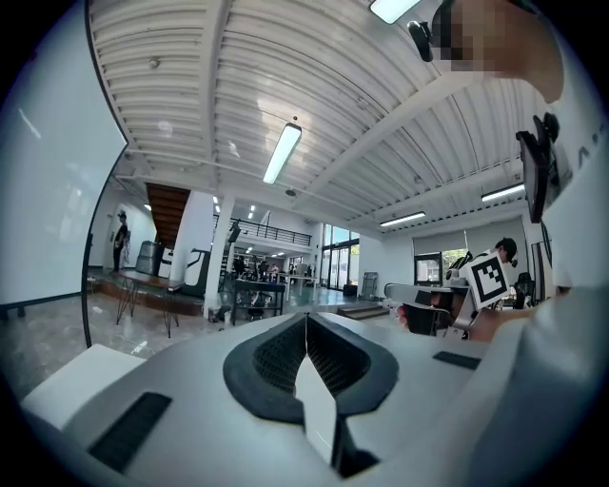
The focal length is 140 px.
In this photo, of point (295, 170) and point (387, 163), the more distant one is point (295, 170).
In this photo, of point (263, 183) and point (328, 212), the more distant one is point (328, 212).
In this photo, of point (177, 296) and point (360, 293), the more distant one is point (360, 293).
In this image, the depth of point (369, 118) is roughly 130 cm.
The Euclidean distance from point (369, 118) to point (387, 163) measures 87 cm.
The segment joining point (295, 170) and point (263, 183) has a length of 89 cm.
